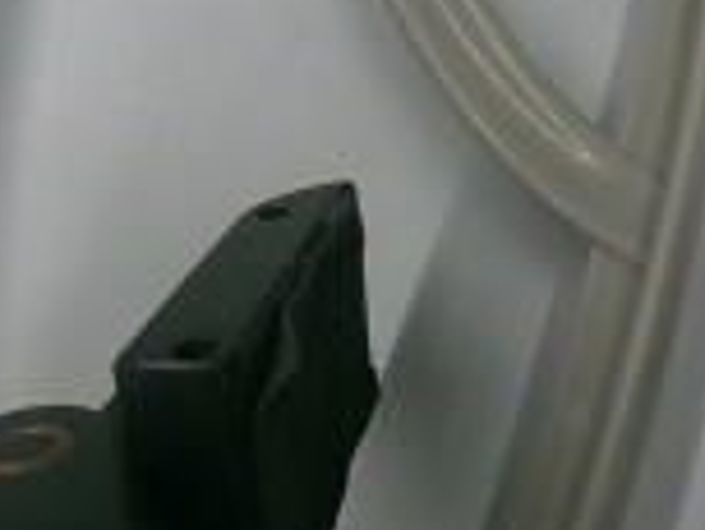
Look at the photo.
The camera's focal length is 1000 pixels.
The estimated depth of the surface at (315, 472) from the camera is 86 mm.
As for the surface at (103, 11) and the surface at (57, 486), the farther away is the surface at (103, 11).
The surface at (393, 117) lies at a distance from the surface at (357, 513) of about 47 mm.
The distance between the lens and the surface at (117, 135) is 133 mm.
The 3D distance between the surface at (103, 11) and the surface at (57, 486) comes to 80 mm.
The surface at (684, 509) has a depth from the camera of 104 mm.
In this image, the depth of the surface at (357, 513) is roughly 114 mm.
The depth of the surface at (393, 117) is 123 mm.
